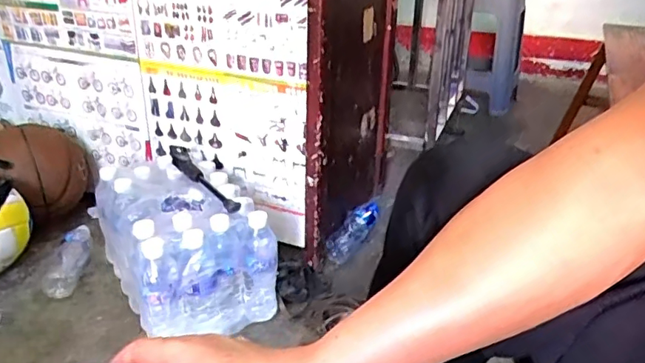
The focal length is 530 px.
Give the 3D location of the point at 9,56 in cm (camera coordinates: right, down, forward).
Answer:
(-74.6, -29.7, 125.3)

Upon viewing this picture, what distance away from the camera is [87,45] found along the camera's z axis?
114.1 cm

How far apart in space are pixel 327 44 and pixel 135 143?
574 millimetres

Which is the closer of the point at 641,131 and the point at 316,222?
the point at 641,131

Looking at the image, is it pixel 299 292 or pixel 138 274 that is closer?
pixel 138 274

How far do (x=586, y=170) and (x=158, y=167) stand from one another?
917 mm

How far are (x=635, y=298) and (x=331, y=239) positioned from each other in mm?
824

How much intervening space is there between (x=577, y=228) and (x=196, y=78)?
35.79 inches

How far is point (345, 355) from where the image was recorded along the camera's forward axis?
1.077 ft

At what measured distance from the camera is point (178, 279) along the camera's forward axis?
841 millimetres

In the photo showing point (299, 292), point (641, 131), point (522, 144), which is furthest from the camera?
point (522, 144)

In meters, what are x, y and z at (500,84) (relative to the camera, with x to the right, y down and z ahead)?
(0.671, -0.367, 1.984)

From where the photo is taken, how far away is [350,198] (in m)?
1.364

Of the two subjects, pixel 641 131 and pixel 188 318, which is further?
pixel 188 318

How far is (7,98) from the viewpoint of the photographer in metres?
1.321

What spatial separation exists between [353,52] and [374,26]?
14.7cm

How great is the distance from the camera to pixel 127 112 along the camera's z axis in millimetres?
1218

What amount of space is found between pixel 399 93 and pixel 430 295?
164.9 centimetres

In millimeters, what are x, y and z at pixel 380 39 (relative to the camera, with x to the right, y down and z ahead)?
(135, -330, 1226)

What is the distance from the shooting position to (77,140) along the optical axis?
1304mm

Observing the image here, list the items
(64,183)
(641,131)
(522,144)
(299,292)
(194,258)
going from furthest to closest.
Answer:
(522,144) → (64,183) → (299,292) → (194,258) → (641,131)

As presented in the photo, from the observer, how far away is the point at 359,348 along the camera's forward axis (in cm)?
32.9

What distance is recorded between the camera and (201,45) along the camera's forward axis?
105.1cm
